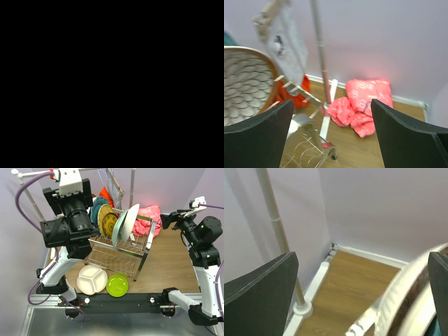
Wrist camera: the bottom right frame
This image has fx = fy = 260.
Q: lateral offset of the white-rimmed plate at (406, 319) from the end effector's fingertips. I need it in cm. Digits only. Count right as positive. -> +4.2
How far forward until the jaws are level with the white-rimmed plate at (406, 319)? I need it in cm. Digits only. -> 2.1
